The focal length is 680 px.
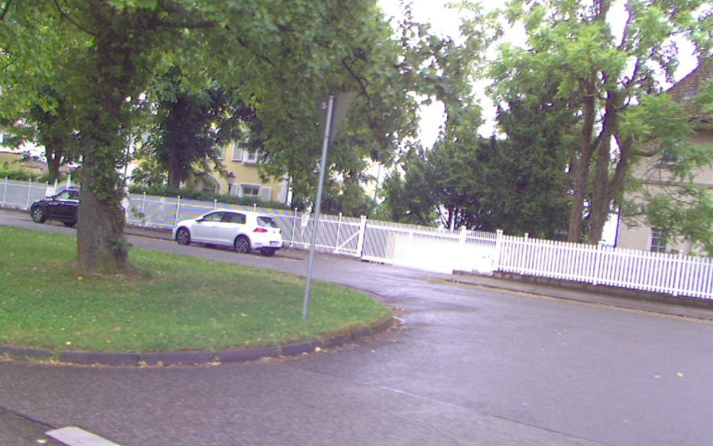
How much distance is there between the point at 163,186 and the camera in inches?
1450

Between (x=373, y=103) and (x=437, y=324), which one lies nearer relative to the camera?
(x=373, y=103)

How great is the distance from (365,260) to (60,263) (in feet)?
55.5

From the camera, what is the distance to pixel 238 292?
11.1m

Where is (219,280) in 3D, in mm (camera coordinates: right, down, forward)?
(-2471, 1012, 12086)

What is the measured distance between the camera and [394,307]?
42.4 feet

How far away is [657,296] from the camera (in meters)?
21.9

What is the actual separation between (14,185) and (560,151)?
2813 centimetres

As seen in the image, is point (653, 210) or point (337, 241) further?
point (337, 241)

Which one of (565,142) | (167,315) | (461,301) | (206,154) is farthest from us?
(206,154)

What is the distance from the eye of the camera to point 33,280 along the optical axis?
989cm

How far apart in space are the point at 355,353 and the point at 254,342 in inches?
52.9

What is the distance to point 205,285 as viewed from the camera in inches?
447

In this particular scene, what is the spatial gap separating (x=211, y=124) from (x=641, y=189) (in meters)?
21.3

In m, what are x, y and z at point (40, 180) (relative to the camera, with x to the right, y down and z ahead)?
(-20.15, -2.61, 42.21)

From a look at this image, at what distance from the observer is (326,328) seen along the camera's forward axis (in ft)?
29.1

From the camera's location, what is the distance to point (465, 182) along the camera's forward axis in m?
31.2

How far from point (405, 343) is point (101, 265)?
5063 millimetres

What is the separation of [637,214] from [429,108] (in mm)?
18194

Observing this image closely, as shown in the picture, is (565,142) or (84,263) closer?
(84,263)

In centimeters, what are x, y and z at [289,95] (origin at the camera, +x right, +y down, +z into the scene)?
(-123, -226, 1247)

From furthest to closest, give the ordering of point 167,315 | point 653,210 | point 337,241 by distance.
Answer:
point 337,241
point 653,210
point 167,315

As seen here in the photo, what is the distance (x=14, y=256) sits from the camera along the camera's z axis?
40.1 feet
